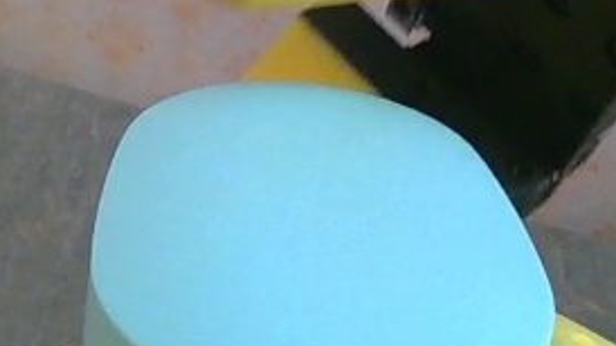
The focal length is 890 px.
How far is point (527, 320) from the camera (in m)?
0.068
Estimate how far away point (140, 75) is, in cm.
85.4
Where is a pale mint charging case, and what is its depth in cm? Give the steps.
Location: (324, 311)
Endpoints: (86, 338), (549, 338)
Apparent size = 549 - 86 = 463 px
True size ~ 3.5 cm
Distance from the camera = focal length * true size / apparent size = 890 * 3.5 / 463 = 6.7 cm
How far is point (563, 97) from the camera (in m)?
0.177
